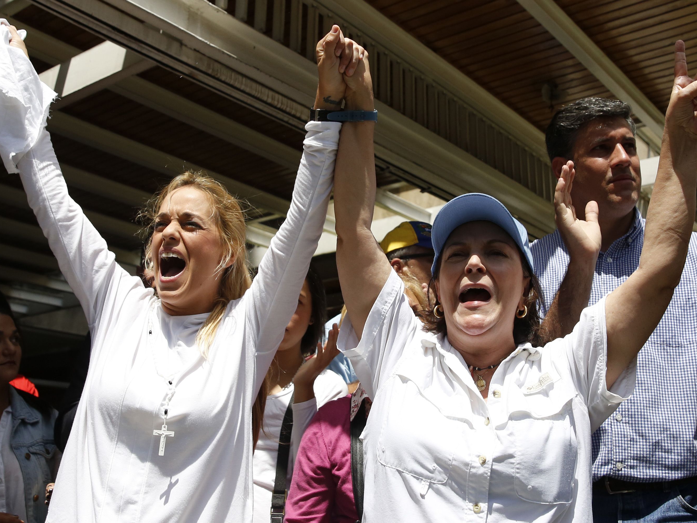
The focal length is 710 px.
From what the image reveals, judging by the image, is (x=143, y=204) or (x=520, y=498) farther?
(x=143, y=204)

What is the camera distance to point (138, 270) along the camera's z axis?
3.41m

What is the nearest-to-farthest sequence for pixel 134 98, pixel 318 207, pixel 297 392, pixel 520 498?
pixel 520 498 < pixel 318 207 < pixel 297 392 < pixel 134 98

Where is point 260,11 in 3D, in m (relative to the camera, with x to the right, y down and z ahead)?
(-0.45, -1.28, 3.67)

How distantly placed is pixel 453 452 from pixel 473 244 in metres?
0.65

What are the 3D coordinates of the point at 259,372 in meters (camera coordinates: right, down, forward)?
(-0.28, 0.34, 2.21)

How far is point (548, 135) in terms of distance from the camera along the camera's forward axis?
313 centimetres

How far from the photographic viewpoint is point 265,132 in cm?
580

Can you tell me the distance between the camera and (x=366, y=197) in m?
2.07

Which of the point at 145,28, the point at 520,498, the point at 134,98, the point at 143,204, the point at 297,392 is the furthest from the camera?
the point at 143,204

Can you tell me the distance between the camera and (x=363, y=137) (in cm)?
211

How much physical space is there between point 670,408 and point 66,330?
872 cm

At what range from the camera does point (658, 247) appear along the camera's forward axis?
1900 mm

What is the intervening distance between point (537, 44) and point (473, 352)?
3220 millimetres

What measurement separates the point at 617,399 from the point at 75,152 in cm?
530

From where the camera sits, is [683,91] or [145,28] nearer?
[683,91]

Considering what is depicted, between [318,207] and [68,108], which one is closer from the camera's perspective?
[318,207]

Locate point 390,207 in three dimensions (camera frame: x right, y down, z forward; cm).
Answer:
(38, -49, 646)

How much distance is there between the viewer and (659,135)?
5560mm

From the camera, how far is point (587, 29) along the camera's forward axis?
4.58 m

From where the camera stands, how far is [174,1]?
3206 mm

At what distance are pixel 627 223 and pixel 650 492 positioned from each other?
3.26 feet

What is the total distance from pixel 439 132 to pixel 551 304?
2.87 metres
